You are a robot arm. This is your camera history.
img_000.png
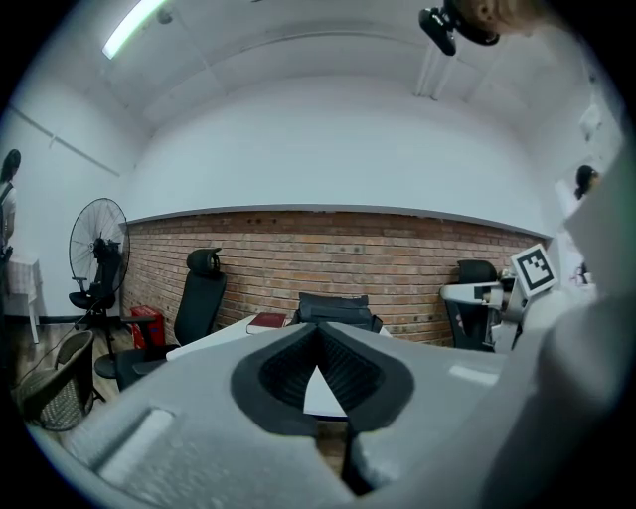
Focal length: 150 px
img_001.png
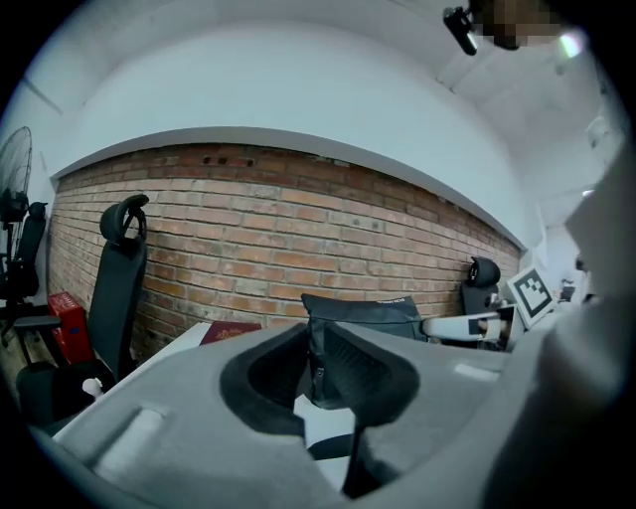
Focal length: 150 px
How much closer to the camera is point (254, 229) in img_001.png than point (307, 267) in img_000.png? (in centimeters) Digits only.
39.0

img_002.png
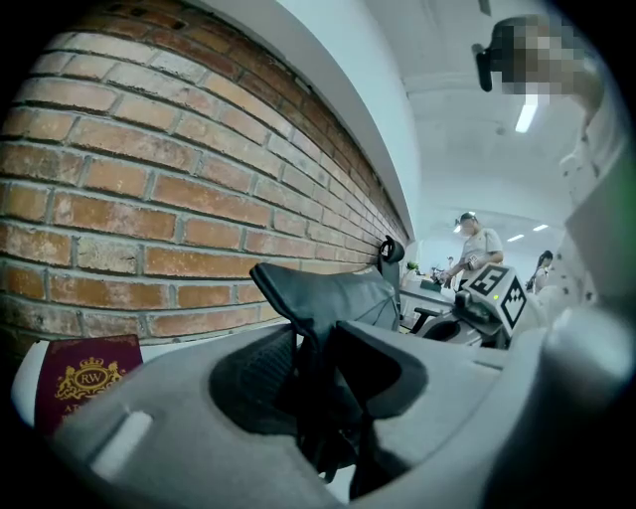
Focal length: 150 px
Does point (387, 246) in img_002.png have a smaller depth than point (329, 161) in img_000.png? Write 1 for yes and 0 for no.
0

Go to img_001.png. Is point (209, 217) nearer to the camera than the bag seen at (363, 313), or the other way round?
bag seen at (363, 313)

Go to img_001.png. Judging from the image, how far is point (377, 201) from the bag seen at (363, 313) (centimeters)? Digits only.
47.6

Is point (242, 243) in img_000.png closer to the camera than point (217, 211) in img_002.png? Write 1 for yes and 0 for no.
0

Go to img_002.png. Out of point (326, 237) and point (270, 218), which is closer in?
point (270, 218)

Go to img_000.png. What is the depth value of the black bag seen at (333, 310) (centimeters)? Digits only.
58.5

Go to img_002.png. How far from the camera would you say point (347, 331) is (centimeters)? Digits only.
9.6

